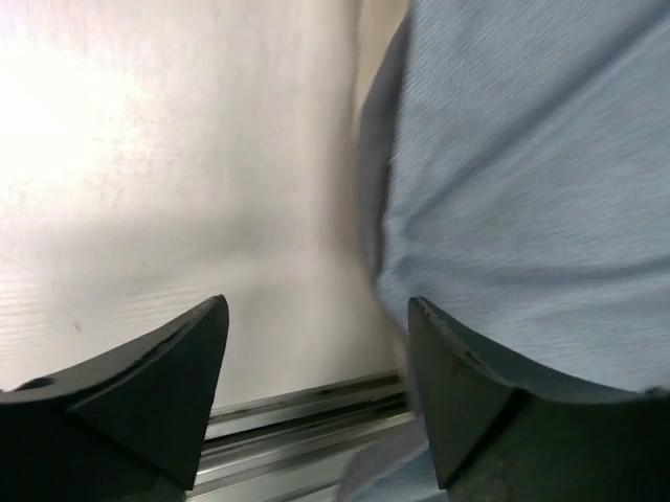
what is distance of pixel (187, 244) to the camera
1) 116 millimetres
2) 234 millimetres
2)
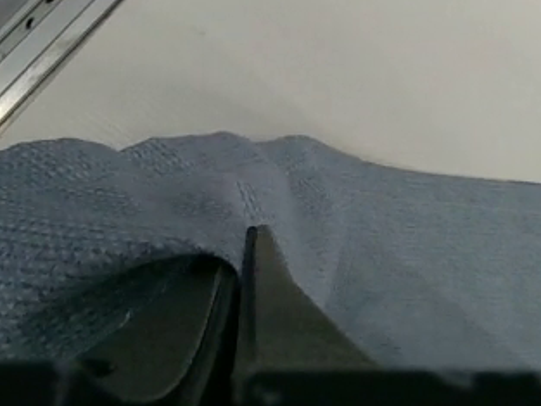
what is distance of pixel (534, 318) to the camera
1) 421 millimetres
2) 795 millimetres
1)
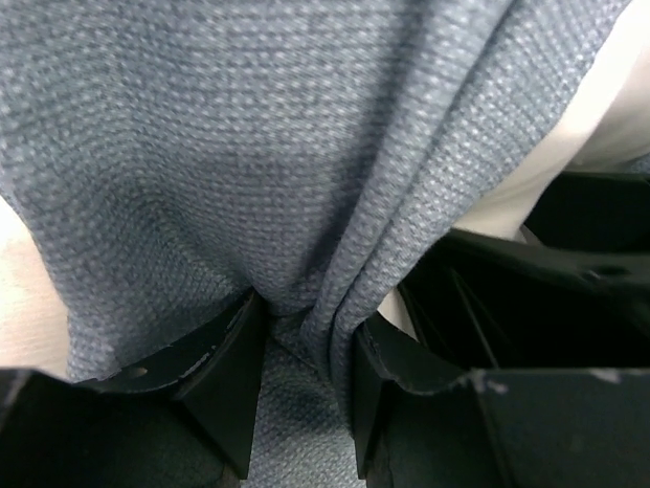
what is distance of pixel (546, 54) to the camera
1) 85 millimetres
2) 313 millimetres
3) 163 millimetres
1)
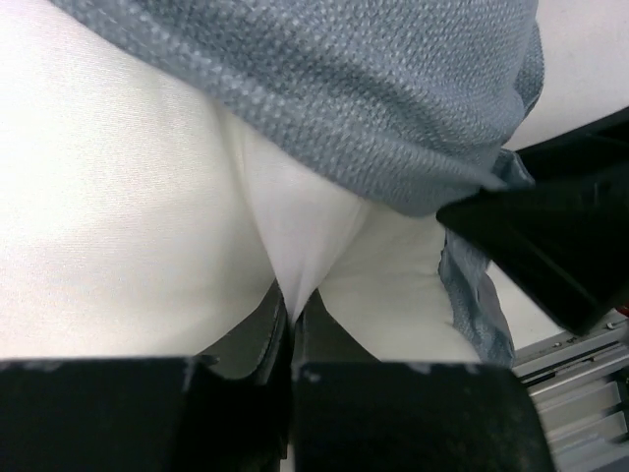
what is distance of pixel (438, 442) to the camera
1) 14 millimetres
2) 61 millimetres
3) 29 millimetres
3)
